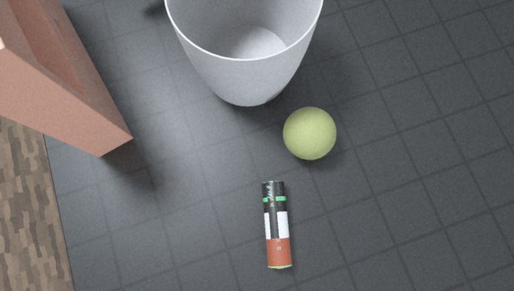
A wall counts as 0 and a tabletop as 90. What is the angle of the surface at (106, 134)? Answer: 0°
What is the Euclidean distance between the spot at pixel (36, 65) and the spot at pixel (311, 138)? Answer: 174 mm
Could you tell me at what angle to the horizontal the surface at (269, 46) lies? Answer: 0°
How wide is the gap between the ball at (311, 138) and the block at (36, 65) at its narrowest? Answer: 129 mm
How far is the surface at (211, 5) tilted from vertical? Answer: 7°
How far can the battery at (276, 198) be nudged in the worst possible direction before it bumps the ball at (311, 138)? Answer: 23 mm
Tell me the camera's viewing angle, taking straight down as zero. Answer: 14°
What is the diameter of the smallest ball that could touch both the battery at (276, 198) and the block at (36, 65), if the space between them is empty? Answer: 119 mm
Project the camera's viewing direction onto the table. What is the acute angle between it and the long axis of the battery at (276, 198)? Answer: 6°
